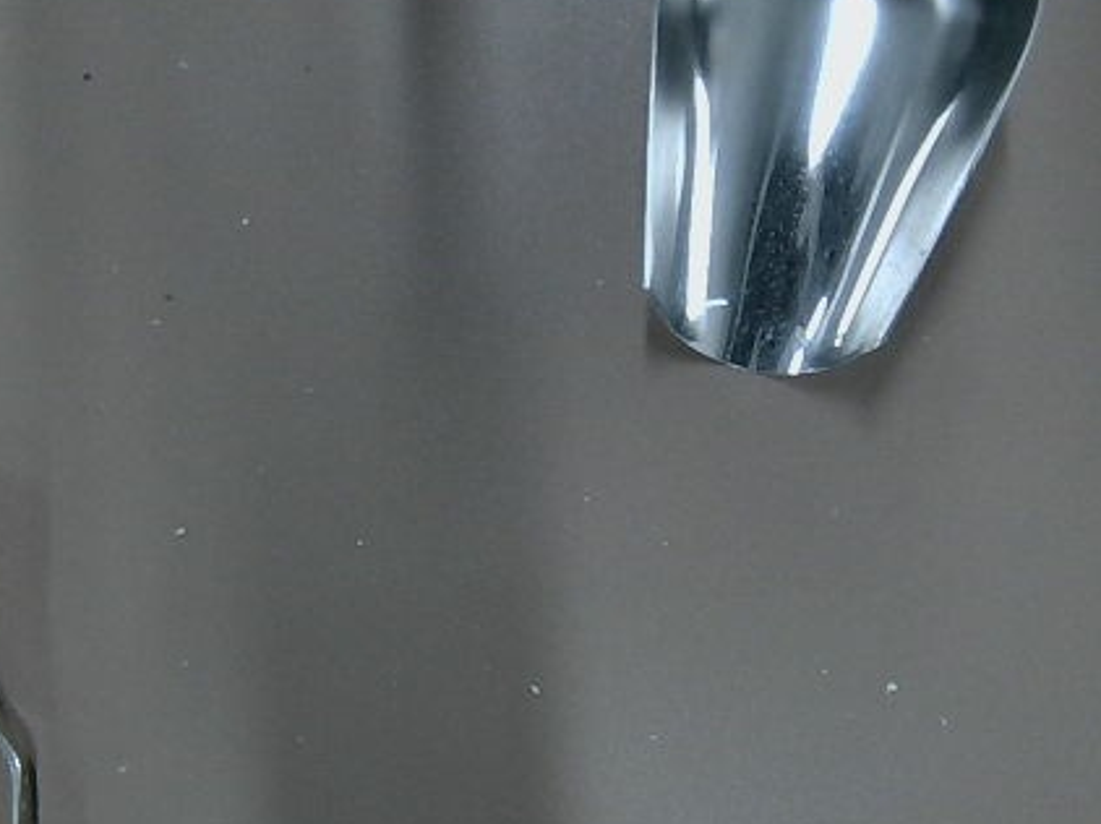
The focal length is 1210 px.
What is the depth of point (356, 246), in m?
0.366
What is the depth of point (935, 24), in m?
0.319
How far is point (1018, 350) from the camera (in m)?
0.347
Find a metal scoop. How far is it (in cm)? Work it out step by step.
Position in the image: (846, 19)
Edge pixels: (650, 112), (989, 131)
Apparent span = sqrt((989 - 650)^2 + (131 - 112)^2) = 340 px
Actual span: about 9.0 cm
Distance = focal length * actual span / apparent span = 1210 * 9.0 / 340 = 32.0 cm
